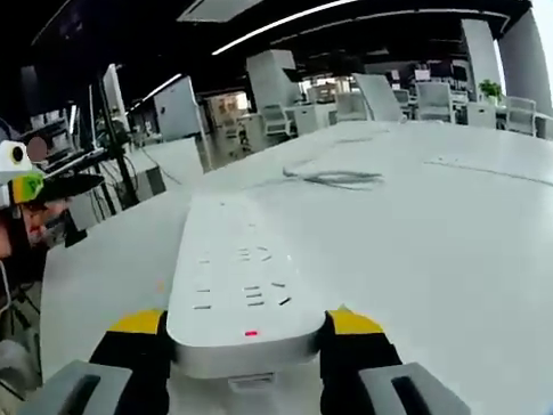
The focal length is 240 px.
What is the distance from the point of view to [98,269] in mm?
228

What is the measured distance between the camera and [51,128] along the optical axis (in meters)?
2.810

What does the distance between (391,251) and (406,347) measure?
0.324ft

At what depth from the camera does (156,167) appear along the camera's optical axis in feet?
5.656

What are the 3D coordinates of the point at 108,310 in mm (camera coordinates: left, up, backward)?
(147, -95, -163)

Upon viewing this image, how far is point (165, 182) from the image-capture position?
1823mm

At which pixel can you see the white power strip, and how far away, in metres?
(237, 269), 0.130 metres

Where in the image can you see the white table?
[474,258]

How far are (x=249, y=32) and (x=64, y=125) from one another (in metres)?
4.120

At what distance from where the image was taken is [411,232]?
21.4cm

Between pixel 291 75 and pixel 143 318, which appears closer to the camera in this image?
pixel 143 318

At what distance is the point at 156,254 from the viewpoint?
0.248 metres

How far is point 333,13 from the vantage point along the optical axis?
12.242ft

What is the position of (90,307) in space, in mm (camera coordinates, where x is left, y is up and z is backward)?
(175, -99, -165)

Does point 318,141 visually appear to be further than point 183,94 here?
No

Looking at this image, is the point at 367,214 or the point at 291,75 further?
the point at 291,75

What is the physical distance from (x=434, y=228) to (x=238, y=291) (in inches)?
8.19

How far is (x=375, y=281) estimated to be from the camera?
6.55 inches

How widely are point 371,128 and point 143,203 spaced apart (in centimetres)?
77.7
